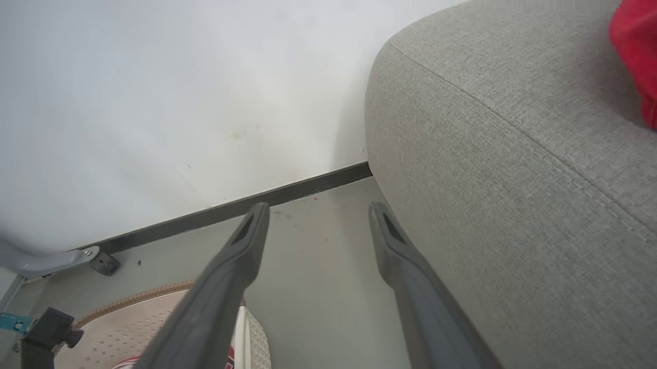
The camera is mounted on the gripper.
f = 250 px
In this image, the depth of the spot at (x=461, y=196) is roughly 19.7 cm.
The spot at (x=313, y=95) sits 45.1 cm from the camera.
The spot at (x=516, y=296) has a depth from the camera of 15.9 cm.
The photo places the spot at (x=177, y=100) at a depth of 41.9 cm.
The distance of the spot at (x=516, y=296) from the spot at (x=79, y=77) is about 60.5 cm.
